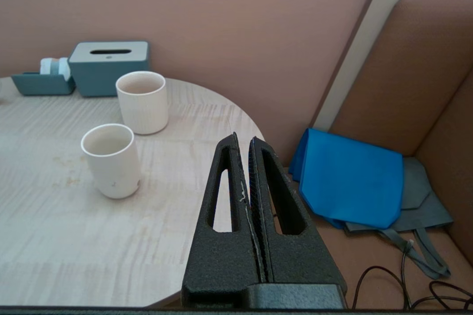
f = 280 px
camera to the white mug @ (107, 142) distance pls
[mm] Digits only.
432
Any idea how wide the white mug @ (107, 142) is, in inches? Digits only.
2.7
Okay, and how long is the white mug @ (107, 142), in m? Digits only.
0.114
